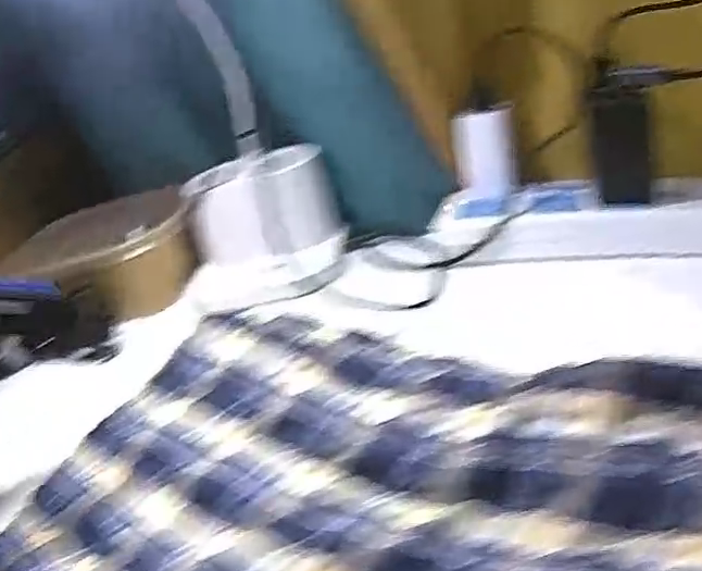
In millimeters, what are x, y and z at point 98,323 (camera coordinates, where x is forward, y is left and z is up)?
(434, 173, -17)

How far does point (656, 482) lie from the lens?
162mm

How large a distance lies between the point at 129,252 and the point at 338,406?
0.230 meters

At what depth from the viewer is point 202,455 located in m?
0.266

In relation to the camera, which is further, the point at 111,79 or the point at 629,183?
the point at 111,79

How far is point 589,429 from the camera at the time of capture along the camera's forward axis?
0.186 meters

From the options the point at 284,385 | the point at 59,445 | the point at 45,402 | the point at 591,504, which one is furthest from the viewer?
the point at 45,402

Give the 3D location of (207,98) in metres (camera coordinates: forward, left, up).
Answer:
(0.460, 0.105, 0.138)

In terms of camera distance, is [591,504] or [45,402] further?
[45,402]

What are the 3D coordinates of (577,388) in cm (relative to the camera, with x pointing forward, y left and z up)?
(20.0, -7.1, -3.1)

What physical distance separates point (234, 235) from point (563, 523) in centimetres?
33.1

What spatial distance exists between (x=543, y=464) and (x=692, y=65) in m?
0.274

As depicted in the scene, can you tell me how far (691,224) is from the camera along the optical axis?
349mm

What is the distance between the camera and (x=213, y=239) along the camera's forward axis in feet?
1.496

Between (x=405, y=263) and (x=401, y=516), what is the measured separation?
237 millimetres

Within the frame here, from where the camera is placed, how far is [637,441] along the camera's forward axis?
176 mm

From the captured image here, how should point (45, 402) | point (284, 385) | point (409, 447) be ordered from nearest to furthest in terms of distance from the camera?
point (409, 447)
point (284, 385)
point (45, 402)

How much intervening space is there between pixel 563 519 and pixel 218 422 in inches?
6.43

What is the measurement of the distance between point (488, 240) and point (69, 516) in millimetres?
271

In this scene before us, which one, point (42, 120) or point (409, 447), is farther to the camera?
point (42, 120)

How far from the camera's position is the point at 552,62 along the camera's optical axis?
0.385m

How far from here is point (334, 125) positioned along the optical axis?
1.367ft

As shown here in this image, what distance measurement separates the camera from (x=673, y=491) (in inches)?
6.20
